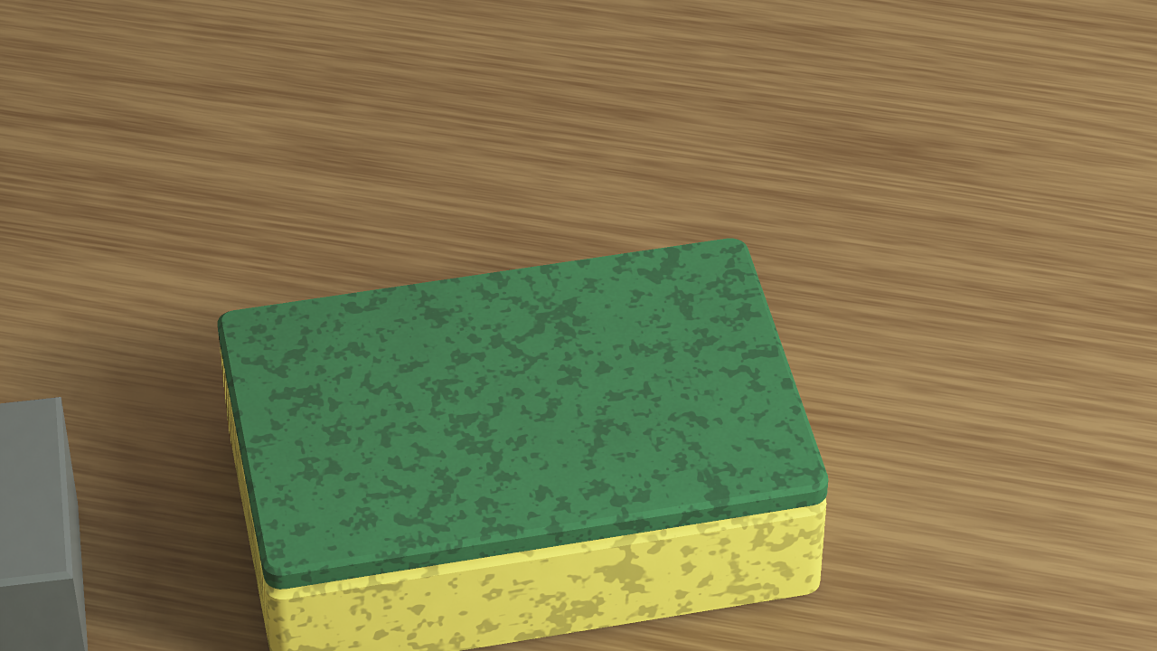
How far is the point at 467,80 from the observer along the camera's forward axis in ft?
2.574

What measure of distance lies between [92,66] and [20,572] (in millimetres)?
187

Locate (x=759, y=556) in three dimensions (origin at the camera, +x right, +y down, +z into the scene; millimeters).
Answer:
(36, 45, 662)

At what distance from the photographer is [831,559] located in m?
0.682

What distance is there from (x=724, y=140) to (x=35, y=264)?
15.8 centimetres

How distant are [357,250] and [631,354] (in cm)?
9.4

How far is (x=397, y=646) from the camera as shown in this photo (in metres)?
0.658

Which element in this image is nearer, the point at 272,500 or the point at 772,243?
the point at 272,500

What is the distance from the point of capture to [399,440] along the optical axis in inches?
25.94

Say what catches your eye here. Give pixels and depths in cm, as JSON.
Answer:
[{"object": "sponge", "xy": [522, 453], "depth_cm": 65.7}]

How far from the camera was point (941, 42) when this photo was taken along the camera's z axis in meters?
0.795

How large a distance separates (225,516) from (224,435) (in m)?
0.023

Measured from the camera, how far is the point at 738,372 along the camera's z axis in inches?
26.46

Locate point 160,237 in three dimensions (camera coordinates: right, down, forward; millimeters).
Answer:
(-93, -20, 748)

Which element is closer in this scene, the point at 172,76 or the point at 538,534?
the point at 538,534

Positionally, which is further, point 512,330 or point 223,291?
point 223,291

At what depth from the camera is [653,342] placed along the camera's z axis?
67.8 centimetres

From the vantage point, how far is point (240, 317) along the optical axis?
0.683 m
